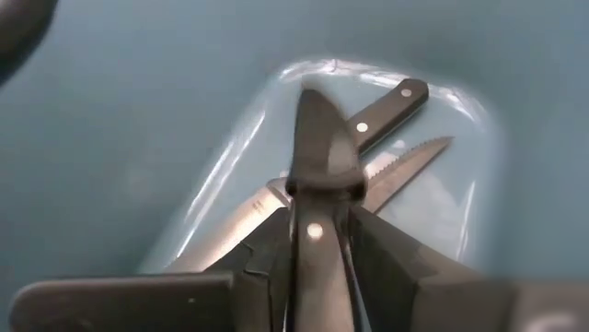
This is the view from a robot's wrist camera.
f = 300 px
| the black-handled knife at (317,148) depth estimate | 12 centimetres |
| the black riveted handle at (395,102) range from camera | 17 centimetres |
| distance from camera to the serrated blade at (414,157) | 17 centimetres |
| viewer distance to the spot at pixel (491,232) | 15 centimetres |
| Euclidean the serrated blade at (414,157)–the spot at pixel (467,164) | 3 centimetres |
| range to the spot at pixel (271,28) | 20 centimetres |
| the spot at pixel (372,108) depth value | 17 centimetres |
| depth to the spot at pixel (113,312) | 4 centimetres |
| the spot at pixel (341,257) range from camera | 9 centimetres |
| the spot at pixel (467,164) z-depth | 17 centimetres |
